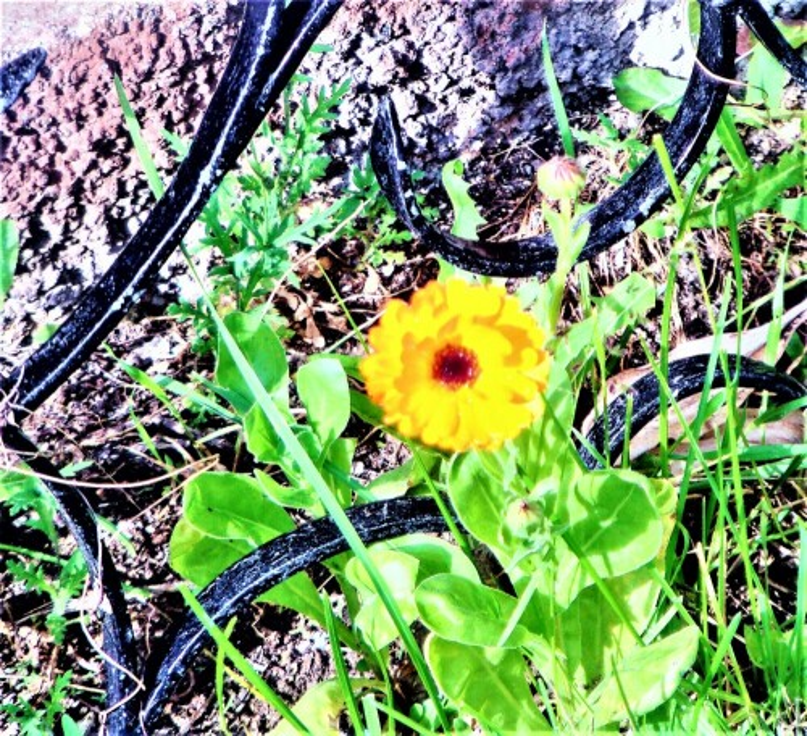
Q: how wide is the marigold flower near <457, 367>, more than 0.081 metres?
A: no
Q: Width across the black curved rod near <278, 572>, please. Report lengths in meters. Answer in a sentence.
A: From the image, the width of the black curved rod near <278, 572> is estimated at 0.012 metres.
Q: 0.032 metres of clearance, enough for the flower bud near <560, 178>?
A: yes
Q: Tell me how wide the green leaf near <607, 528> is. Report lengths in meters. Answer in a sentence.
A: For the green leaf near <607, 528>, the width is 0.034 metres.
Q: Please compute the straight-line distance between the marigold flower near <457, 367> and the flower bud near <560, 178>. Report lengths in meters. Answer in a sentence.
A: The direct distance between the marigold flower near <457, 367> and the flower bud near <560, 178> works out to 0.078 metres.
